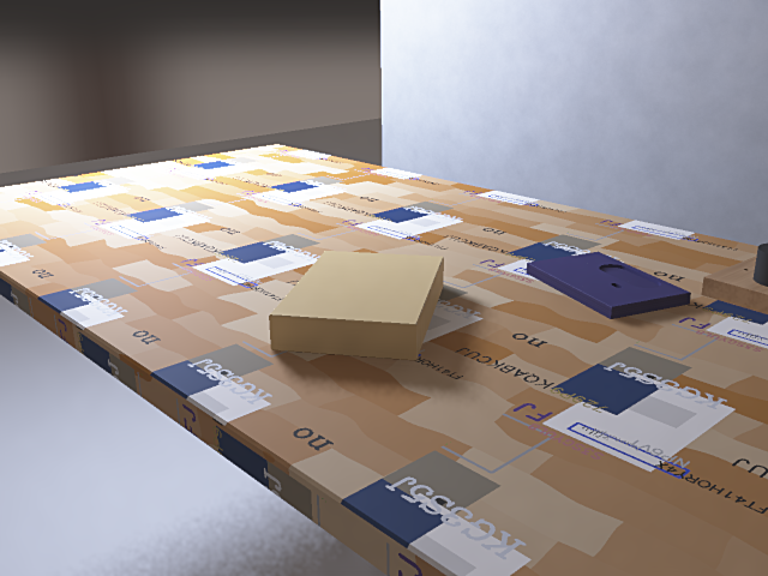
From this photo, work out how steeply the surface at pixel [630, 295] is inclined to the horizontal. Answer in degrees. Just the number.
0

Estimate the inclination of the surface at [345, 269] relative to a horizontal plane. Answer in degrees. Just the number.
0

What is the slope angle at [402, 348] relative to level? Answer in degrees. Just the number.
90

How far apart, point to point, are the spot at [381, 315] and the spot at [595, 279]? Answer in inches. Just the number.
9.4

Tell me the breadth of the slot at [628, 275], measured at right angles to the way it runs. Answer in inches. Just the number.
1.1

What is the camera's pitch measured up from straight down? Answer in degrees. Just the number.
70

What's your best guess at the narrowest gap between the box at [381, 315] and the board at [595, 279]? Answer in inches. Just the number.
3.6

